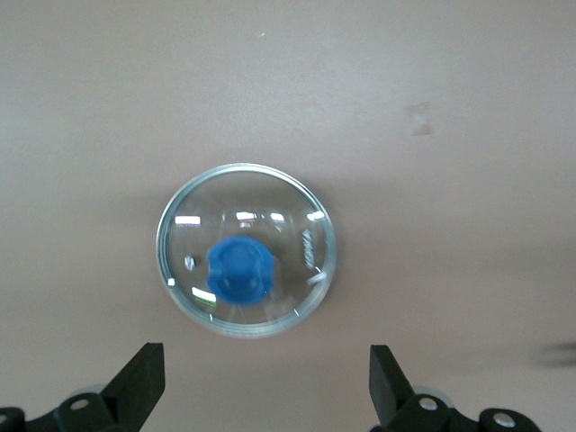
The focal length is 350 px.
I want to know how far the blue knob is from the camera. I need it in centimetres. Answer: Seen from the camera, the blue knob lies at a depth of 30.1 cm.
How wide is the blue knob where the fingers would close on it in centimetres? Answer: From the image, the width of the blue knob is estimated at 5.5 cm.
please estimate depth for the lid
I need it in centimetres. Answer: The image puts the lid at a depth of 30.2 cm.
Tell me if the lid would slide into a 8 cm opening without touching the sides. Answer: No.
